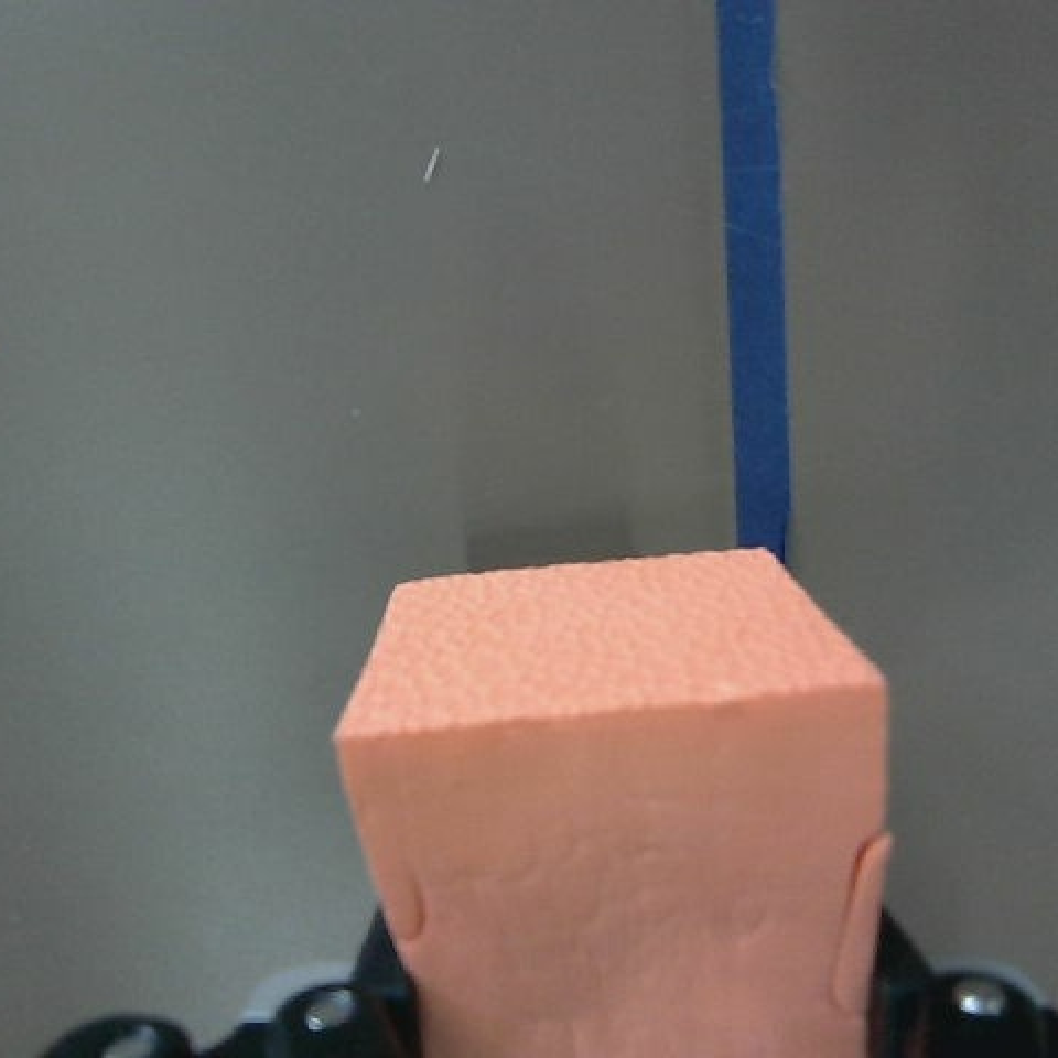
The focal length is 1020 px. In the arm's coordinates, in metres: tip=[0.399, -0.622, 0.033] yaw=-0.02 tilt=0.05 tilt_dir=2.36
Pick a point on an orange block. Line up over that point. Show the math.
Orange block: at (613, 765)
Where the gripper would land: (618, 900)
Error right in the image ≈ -0.001 m
Error up in the image ≈ 0.035 m
Image right, in the arm's axes = (cos(yaw), sin(yaw)) = (cos(-0.02), sin(-0.02)) = (1.000, -0.020)
Image up, in the arm's axes = (-sin(yaw), cos(yaw)) = (0.020, 1.000)
Move = error right × image right + error up × image up = -0.001 × (1.000, -0.020) + 0.035 × (0.020, 1.000) = (0.000, 0.035) m
New position = tip + move = (0.399, -0.622) + (0.000, 0.035) = (0.399, -0.587) m
Length of the move = √(0.000² + 0.035²) = 0.035 m
Lined up to begin with (within 0.02 m)? 0.035 ≥ 0.02, so no
